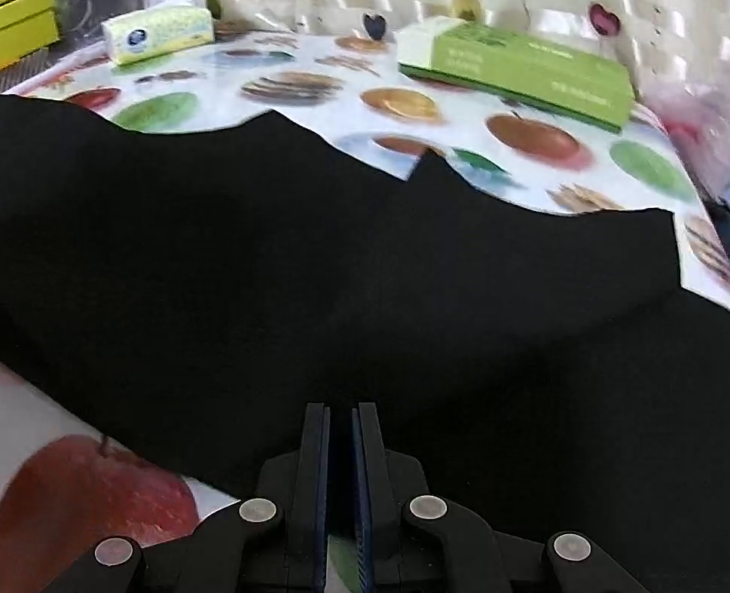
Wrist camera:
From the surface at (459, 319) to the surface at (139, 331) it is twelve centimetres.
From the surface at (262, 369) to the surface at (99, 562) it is ten centimetres.
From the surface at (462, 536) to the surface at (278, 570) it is three centimetres.
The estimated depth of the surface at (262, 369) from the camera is sixteen centimetres.
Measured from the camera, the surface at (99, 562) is six centimetres away.
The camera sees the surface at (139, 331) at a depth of seventeen centimetres.
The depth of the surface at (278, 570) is six centimetres.
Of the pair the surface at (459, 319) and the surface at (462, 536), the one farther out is the surface at (459, 319).
